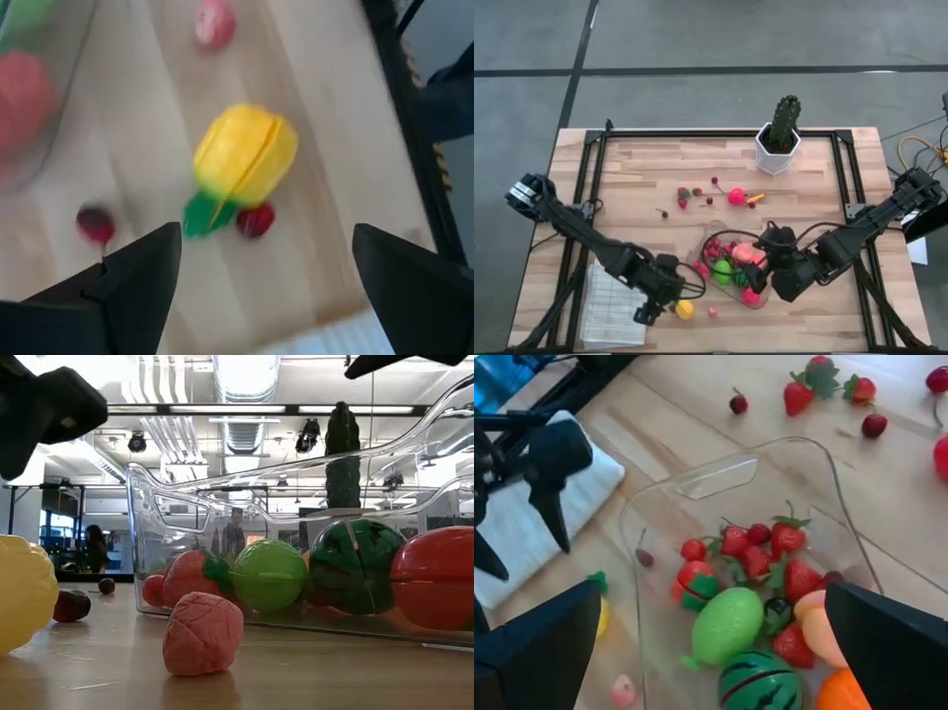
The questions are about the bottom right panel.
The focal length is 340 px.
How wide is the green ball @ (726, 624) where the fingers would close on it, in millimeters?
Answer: That'd be about 50 mm.
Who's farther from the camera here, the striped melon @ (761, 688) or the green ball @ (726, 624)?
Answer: The green ball sits farther back.
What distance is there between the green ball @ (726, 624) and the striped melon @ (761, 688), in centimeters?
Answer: Roughly 5.8 cm.
